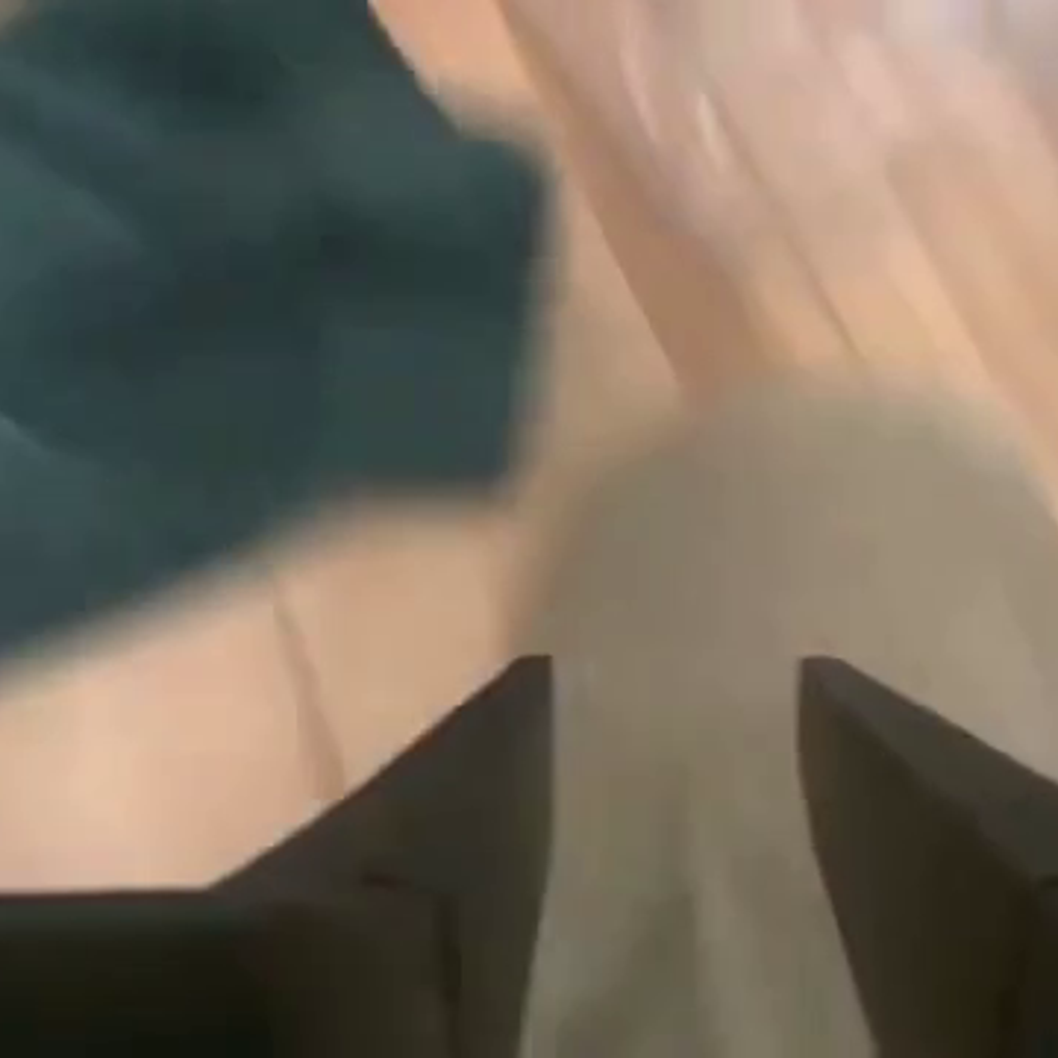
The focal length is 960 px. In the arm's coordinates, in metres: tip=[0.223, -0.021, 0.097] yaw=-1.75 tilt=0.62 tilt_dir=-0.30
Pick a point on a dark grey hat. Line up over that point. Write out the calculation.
Dark grey hat: at (83, 210)
Where the gripper would land: (604, 738)
Offset right in the picture ≈ -0.131 m
Offset up in the picture ≈ 0.129 m
Picture right, in the arm's axes = (cos(yaw), sin(yaw)) = (cos(-1.75), sin(-1.75)) = (-0.178, -0.984)
Picture up, in the arm's axes = (-sin(yaw), cos(yaw)) = (0.984, -0.178)
Move = offset right × picture right + offset up × picture up = -0.131 × (-0.178, -0.984) + 0.129 × (0.984, -0.178) = (0.150, 0.106) m
Goal = tip + move = (0.223, -0.021) + (0.150, 0.106) = (0.373, 0.085) m
Length of the move = √(0.150² + 0.106²) = 0.184 m
Lined up before the move (within 0.02 m)? 0.184 ≥ 0.02, so no
